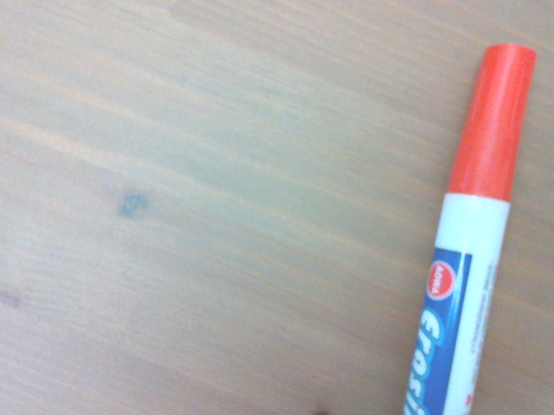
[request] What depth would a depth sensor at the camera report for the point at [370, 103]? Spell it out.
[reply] fifteen centimetres
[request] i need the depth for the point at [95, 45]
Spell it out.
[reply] fifteen centimetres
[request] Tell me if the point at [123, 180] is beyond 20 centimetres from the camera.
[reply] no
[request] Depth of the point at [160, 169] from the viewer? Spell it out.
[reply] sixteen centimetres
